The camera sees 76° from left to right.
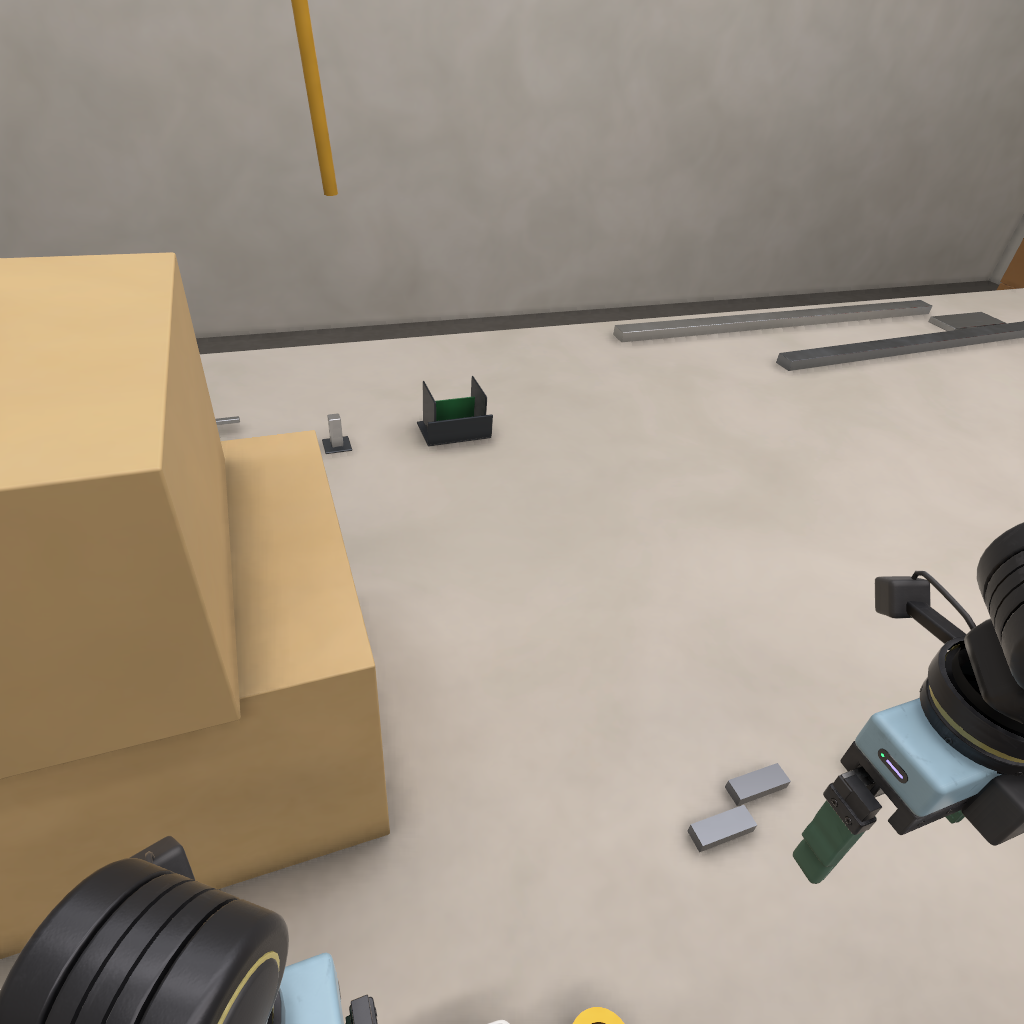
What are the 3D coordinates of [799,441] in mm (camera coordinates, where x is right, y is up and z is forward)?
(609, 149, 1385)

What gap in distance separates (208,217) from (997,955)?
142.98 inches

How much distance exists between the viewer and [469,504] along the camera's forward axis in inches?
44.61

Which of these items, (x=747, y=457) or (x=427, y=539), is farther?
(x=747, y=457)

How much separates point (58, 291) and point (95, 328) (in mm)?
80

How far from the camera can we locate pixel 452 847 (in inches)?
26.83

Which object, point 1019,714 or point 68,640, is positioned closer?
point 1019,714

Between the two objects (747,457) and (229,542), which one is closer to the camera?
(229,542)

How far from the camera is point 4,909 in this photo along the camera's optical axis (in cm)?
53.7

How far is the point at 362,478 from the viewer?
116.8 cm

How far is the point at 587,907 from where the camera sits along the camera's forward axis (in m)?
0.646

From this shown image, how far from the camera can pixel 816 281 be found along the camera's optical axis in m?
4.667

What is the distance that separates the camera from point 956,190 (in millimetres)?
4608

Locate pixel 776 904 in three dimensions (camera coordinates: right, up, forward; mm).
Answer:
(268, -397, 661)

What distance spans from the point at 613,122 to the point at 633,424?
285.7 centimetres

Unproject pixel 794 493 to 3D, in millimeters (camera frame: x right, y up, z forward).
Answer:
(533, 35, 1233)

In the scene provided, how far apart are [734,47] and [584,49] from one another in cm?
88.2

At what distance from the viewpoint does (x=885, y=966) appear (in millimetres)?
625

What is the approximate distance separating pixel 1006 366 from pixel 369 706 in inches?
78.75

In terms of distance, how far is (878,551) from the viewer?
3.662 ft

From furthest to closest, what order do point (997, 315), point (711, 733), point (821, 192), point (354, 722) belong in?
point (821, 192) → point (997, 315) → point (711, 733) → point (354, 722)

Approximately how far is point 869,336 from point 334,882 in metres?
1.929

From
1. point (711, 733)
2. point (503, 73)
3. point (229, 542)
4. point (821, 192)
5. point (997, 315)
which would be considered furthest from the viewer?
point (821, 192)
